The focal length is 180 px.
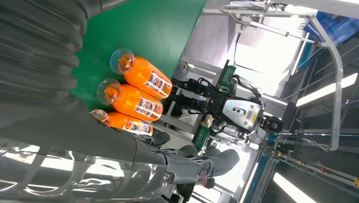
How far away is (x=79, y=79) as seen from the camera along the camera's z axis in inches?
12.65

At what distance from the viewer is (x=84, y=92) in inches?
13.46

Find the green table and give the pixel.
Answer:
[157,30]

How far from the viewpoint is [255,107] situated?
1.454m
